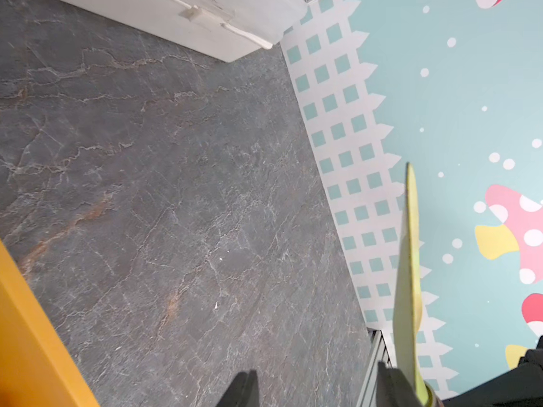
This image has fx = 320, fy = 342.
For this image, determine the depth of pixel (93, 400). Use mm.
Estimated at 173 millimetres.
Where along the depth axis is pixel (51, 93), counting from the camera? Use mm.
I'd say 268 millimetres.
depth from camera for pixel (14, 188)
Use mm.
Looks like 234 millimetres.
